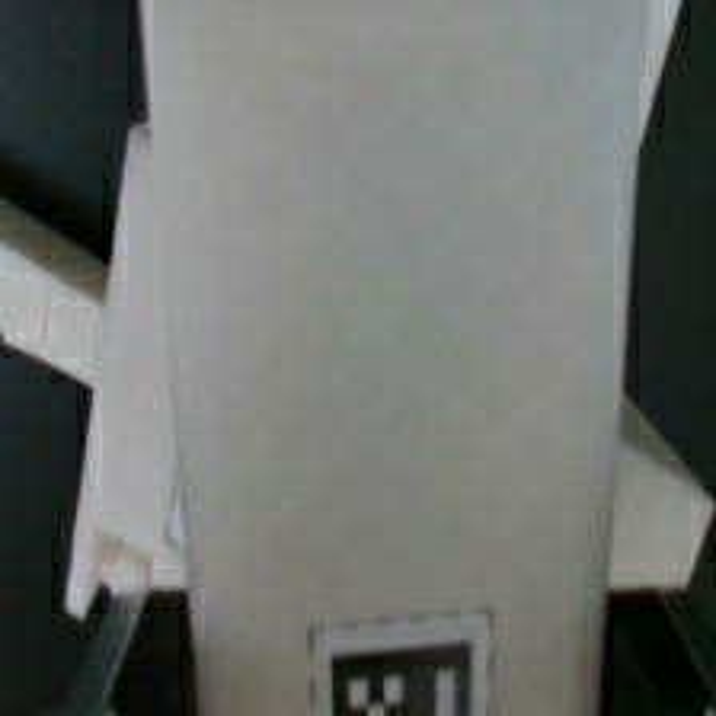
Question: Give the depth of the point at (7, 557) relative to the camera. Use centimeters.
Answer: 24.4 centimeters from the camera.

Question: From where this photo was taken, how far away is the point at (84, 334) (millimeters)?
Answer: Estimated at 205 millimeters.

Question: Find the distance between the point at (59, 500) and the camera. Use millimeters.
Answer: Approximately 240 millimeters.

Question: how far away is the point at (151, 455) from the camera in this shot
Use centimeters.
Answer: 9.6 centimeters from the camera.

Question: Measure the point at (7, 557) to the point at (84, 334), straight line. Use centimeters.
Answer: 9.3 centimeters or so.

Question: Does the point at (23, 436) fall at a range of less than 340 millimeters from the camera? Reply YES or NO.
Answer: YES

